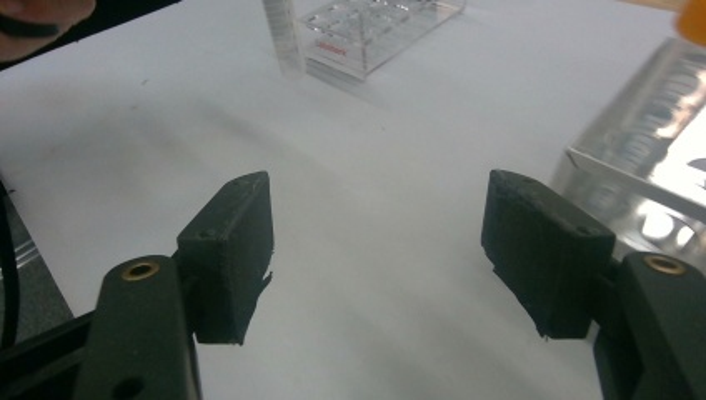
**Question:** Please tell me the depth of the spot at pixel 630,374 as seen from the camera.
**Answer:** 6.1 centimetres

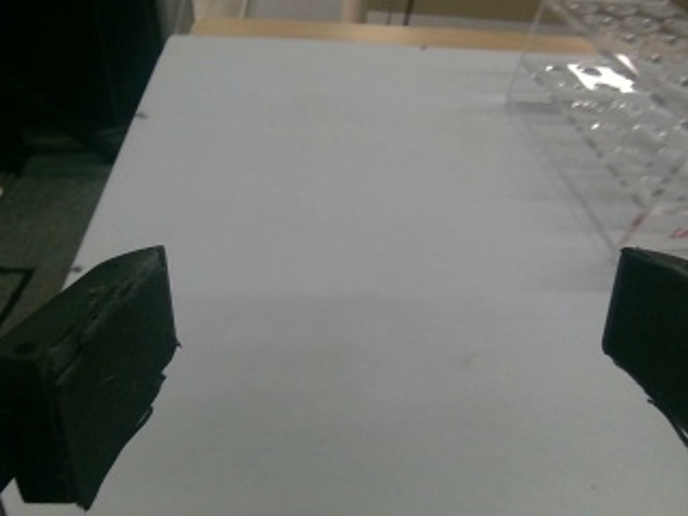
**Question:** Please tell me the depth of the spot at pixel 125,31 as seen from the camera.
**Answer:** 118.6 centimetres

